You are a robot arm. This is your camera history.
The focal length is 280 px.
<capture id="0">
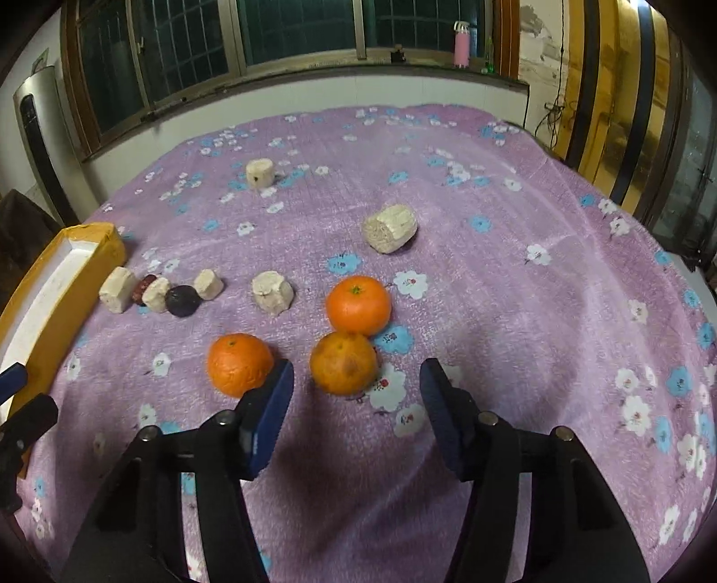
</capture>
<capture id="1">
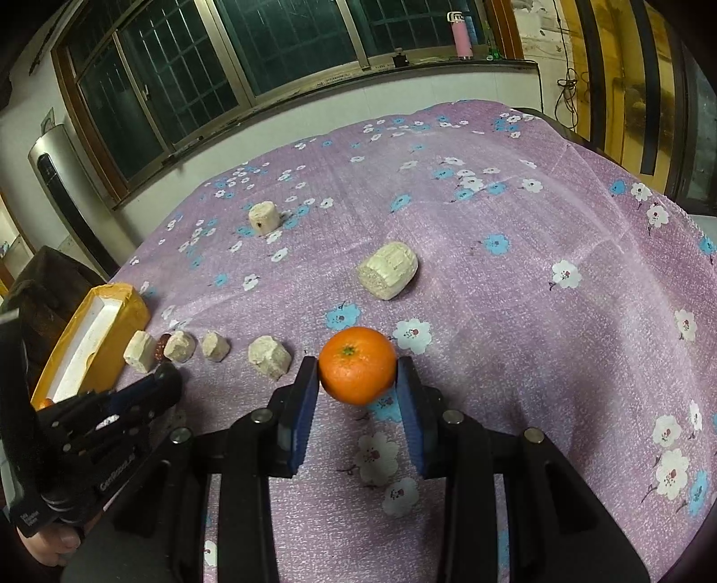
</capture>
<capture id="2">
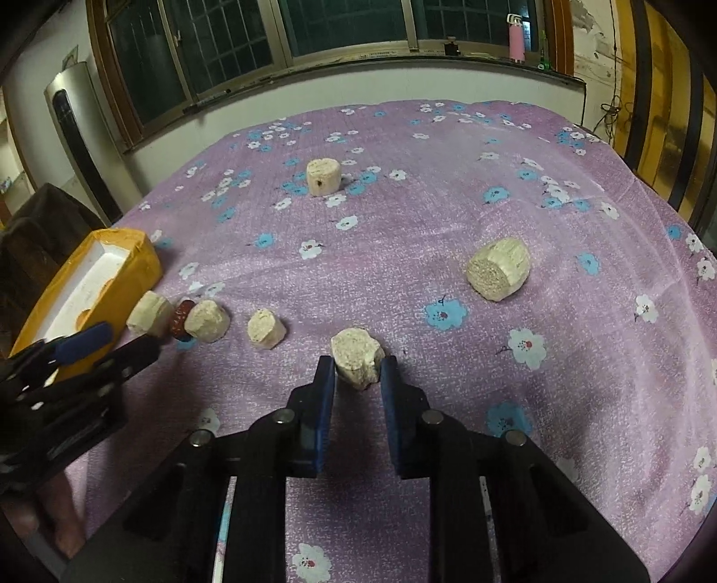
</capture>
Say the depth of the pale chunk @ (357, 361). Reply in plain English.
I'd estimate 11.7 centimetres.
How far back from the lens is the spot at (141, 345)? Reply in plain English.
It's 13.0 centimetres away.
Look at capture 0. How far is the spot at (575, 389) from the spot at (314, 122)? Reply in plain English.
roughly 56.7 centimetres
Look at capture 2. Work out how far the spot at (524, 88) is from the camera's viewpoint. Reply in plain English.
It's 71.7 centimetres away.
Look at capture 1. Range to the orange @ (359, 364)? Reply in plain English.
Somewhere near 10.0 centimetres.
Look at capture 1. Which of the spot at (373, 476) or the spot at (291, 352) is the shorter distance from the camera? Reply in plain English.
The closer one is the spot at (373, 476).
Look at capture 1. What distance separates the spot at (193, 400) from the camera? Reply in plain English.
Roughly 16.4 centimetres from the viewpoint.
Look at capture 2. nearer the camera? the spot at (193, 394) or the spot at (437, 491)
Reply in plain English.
I'd say the spot at (437, 491).
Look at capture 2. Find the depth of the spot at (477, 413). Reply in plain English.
Approximately 10.7 centimetres.
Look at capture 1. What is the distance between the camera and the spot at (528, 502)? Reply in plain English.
4.0 centimetres.
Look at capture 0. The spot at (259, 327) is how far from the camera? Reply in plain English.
Around 16.0 centimetres.
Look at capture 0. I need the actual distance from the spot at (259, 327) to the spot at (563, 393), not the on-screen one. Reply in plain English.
Approximately 17.5 centimetres.
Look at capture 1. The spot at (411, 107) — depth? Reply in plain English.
95.0 centimetres.
